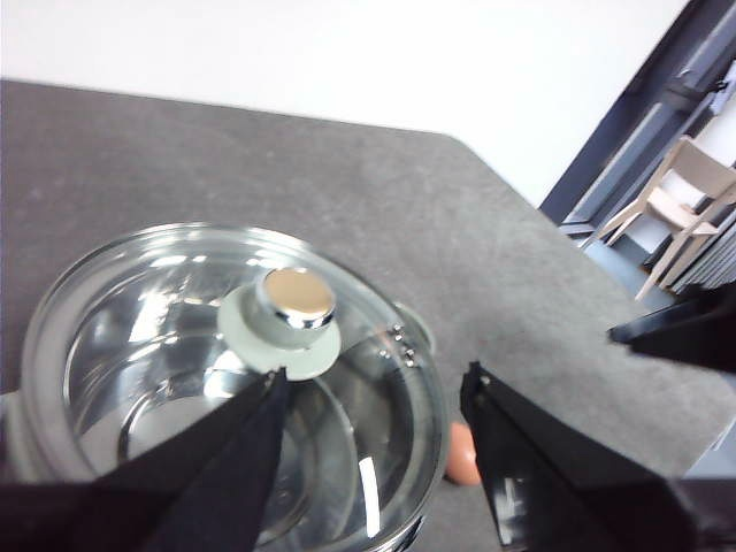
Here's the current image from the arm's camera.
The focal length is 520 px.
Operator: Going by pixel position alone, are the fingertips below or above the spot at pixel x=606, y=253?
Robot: The fingertips appear below the spot at pixel x=606, y=253 in the photo.
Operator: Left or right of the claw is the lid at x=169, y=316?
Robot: Hmm, left.
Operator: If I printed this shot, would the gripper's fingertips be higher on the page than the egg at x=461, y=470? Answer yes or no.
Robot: Yes.
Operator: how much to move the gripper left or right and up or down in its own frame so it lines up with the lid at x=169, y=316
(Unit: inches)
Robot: You'd move 5.5 inches left and 3.0 inches down.
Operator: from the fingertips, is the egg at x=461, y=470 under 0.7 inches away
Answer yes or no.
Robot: No.
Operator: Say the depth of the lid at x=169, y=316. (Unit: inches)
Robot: I'd estimate 13.8 inches.
